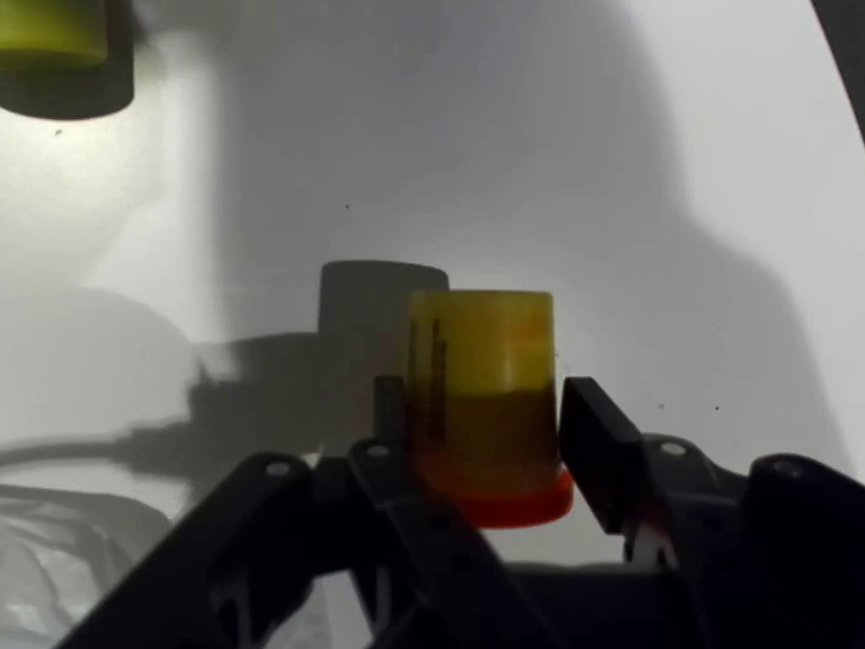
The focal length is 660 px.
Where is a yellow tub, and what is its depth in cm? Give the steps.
Location: (481, 351)
Edge pixels: (472, 290), (497, 526)
Size in the image = sqrt((497 - 472)^2 + (526 - 290)^2) = 237 px
Physical size: about 5.7 cm
Distance from the camera = focal length * physical size / size in the image = 660 * 5.7 / 237 = 15.9 cm
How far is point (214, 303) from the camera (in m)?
0.20
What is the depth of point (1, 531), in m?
0.19
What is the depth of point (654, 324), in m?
0.23
